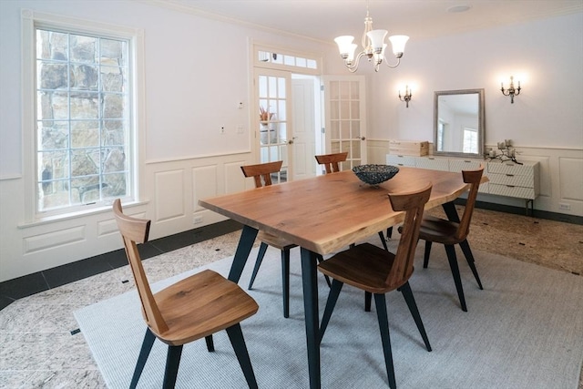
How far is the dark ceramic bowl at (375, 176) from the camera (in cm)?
236.9
